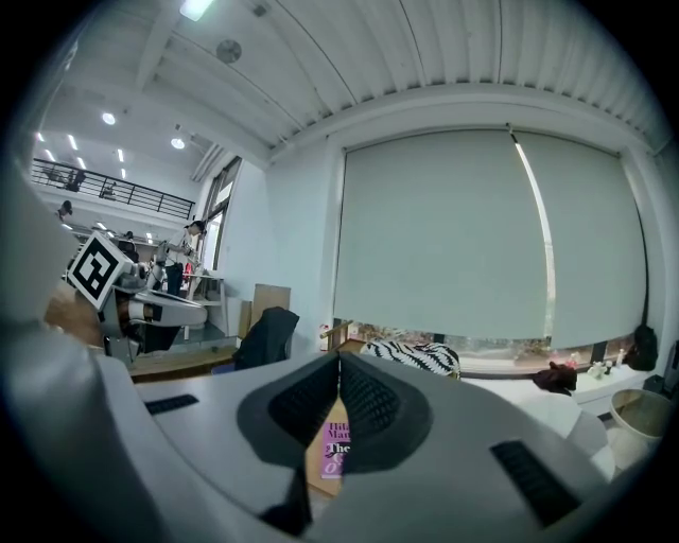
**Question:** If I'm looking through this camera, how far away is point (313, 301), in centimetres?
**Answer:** Roughly 130.3 centimetres from the viewpoint.

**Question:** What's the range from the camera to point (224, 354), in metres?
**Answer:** Roughly 1.390 metres.

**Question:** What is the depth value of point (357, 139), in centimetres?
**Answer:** Looks like 141.0 centimetres.

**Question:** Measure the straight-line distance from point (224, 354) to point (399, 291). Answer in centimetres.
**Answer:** Just about 189.8 centimetres.

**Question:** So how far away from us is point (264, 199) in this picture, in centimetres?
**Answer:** About 185.2 centimetres.

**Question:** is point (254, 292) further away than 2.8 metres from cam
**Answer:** No

